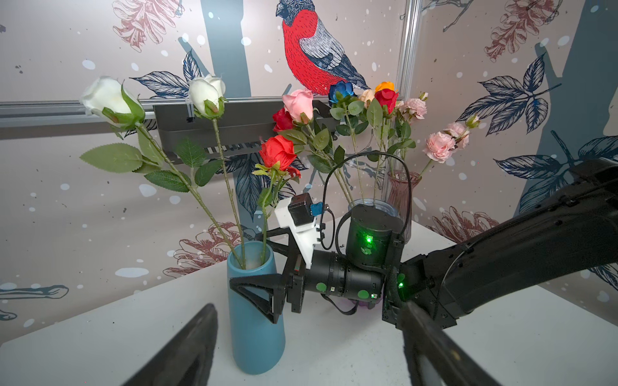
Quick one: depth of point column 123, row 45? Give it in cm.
43
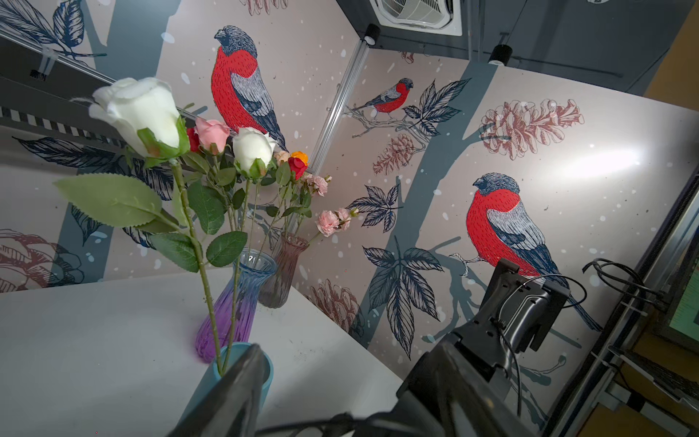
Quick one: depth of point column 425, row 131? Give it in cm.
83
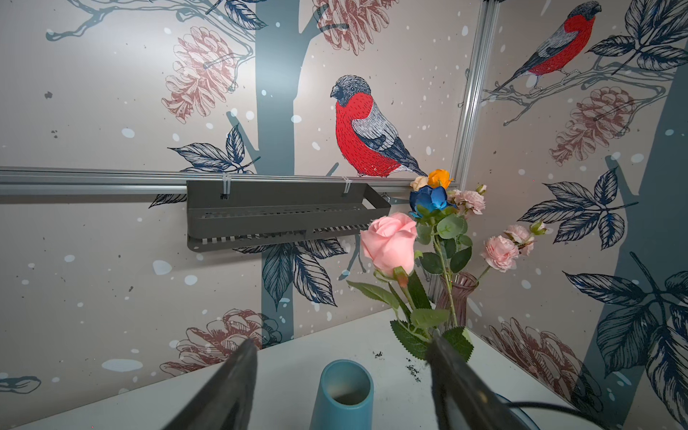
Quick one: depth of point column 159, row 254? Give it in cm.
50
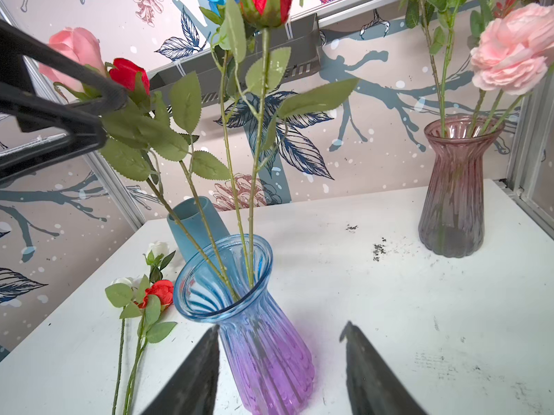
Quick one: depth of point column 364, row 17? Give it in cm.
48
